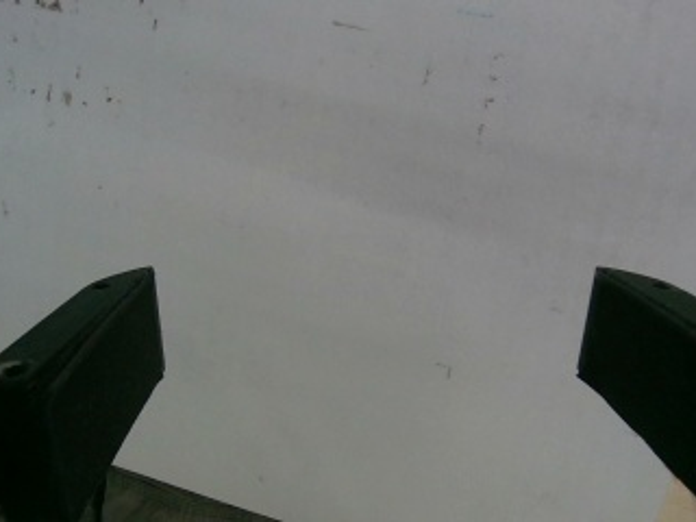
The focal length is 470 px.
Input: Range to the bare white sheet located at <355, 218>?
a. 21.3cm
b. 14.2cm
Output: a.
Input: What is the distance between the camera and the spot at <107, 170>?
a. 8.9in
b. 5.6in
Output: a.
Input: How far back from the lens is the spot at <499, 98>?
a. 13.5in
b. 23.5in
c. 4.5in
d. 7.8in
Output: d.
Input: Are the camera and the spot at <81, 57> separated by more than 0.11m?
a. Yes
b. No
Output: a.
